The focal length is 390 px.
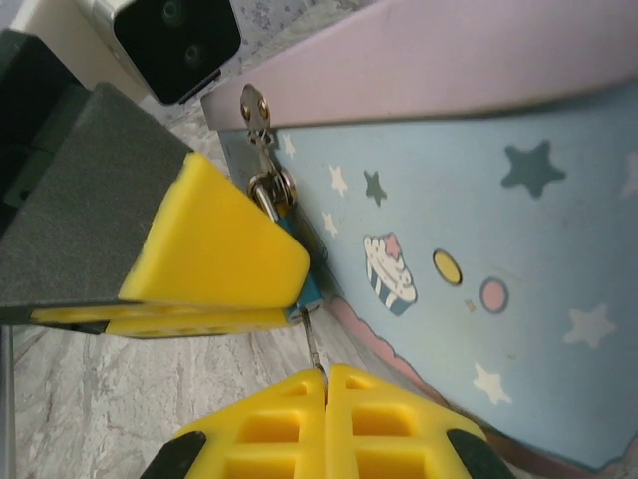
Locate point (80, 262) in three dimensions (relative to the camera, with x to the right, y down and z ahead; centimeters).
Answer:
(-4.3, 0.4, 6.9)

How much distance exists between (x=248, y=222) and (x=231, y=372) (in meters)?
0.18

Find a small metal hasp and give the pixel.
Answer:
(258, 116)

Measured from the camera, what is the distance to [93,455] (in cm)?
24.8

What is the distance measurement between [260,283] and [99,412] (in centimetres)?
25.4

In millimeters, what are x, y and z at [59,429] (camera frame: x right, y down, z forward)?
(-189, 137, 278)

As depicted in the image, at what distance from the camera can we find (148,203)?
0.248ft

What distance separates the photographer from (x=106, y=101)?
7.6cm

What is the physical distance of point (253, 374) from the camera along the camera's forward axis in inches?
9.19

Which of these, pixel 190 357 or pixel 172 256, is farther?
pixel 190 357

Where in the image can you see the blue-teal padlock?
(305, 284)

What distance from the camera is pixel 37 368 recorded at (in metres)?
0.34

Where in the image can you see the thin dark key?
(312, 344)

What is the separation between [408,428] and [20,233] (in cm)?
7.6

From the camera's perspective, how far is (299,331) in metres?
0.24

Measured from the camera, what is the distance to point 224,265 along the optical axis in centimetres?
8.5

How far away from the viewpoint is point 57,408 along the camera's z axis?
295mm

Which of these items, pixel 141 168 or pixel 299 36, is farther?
pixel 299 36

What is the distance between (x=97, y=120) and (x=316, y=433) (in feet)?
0.23

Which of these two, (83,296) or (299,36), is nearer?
(83,296)
